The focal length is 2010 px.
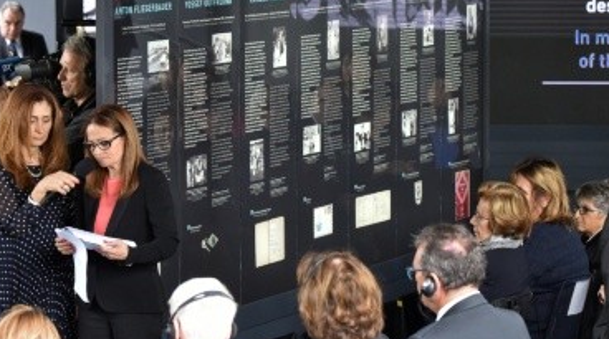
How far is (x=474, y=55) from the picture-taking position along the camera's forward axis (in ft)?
39.8

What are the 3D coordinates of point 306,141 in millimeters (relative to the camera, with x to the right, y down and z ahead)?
(13, -146, 10429)

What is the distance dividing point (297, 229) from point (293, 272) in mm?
225

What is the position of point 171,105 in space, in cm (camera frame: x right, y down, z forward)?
(-60, -29, 910)

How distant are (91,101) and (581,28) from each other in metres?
4.55

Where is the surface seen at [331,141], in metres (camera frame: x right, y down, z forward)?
(0.14, -0.15, 10.65)

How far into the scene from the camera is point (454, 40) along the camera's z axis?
11.9 meters

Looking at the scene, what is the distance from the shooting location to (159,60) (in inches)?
352

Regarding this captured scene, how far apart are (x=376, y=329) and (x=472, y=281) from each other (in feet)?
1.22

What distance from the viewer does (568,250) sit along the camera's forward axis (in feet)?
28.3

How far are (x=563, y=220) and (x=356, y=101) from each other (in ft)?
7.38

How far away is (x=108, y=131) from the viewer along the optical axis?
25.7 feet

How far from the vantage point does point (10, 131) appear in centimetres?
790

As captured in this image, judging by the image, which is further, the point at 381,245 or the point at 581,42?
the point at 581,42

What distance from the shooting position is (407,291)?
1129 centimetres

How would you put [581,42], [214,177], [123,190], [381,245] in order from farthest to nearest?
[581,42] > [381,245] > [214,177] > [123,190]

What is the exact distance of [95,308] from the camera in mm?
7964

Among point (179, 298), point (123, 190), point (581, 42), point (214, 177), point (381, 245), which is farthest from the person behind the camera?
point (581, 42)

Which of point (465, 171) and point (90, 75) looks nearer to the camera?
point (90, 75)

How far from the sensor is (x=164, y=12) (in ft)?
29.3

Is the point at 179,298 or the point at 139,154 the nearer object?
the point at 179,298

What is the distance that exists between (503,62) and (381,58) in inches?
102

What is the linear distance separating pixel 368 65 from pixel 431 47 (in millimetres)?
763
